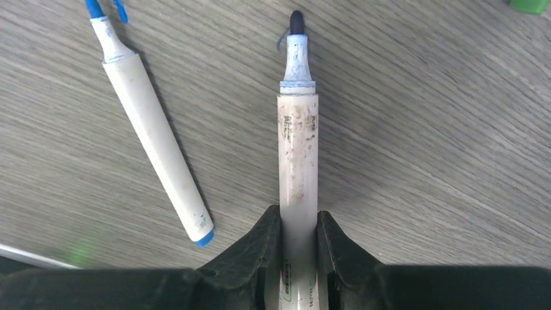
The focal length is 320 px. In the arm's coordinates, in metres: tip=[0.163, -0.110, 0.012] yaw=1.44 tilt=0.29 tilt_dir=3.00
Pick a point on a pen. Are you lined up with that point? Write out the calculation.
Pen: pixel (123, 66)
Where the gripper would land: (298, 217)
Error right in the image ≈ -0.061 m
Error up in the image ≈ 0.071 m
Image right, in the arm's axes = (cos(yaw), sin(yaw)) = (cos(1.44), sin(1.44)) = (0.130, 0.991)
Image up, in the arm's axes = (-sin(yaw), cos(yaw)) = (-0.991, 0.130)
Move = error right × image right + error up × image up = -0.061 × (0.130, 0.991) + 0.071 × (-0.991, 0.130) = (-0.078, -0.051) m
Goal = tip + move = (0.163, -0.110) + (-0.078, -0.051) = (0.085, -0.161) m
Length of the move = √((-0.078)² + (-0.051)²) = 0.093 m
Lined up (within 0.02 m)? 0.093 ≥ 0.02, so no
